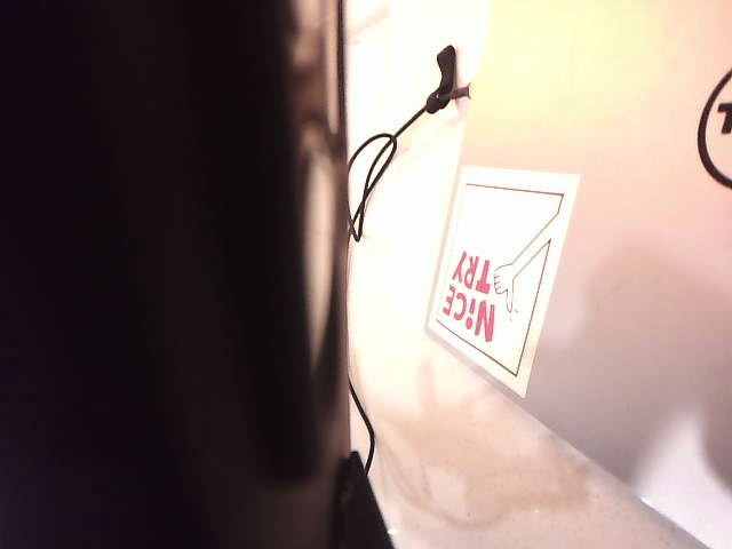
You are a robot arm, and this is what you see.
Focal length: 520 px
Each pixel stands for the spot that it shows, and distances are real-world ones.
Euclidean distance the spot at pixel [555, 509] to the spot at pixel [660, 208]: 13.1 cm
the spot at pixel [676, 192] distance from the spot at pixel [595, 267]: 3.7 cm
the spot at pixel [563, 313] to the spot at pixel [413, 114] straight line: 25.0 cm
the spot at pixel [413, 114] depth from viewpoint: 40.2 cm
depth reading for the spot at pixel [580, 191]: 19.5 cm
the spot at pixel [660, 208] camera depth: 16.2 cm
